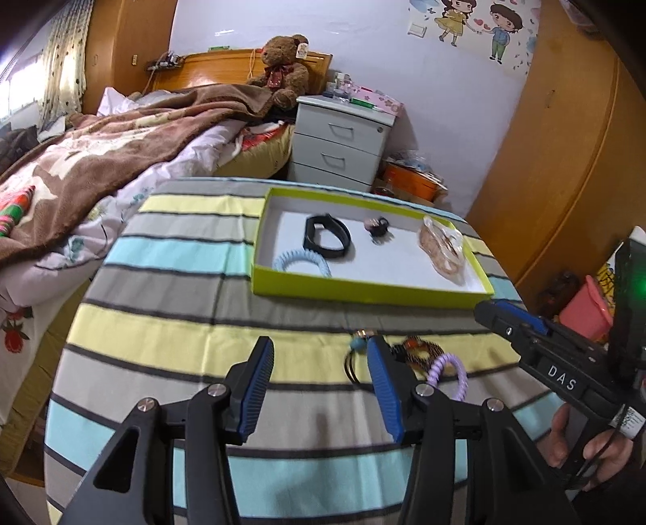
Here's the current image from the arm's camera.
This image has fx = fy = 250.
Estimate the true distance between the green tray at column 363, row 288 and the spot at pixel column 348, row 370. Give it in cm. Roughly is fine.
7 cm
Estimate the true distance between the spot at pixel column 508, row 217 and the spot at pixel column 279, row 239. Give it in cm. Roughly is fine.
102 cm
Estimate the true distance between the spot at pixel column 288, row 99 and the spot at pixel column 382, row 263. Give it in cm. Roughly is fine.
96 cm
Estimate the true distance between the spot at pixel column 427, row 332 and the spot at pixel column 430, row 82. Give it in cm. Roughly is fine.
142 cm
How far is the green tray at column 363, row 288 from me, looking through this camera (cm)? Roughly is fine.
22 cm
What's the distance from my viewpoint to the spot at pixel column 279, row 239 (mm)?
281 mm
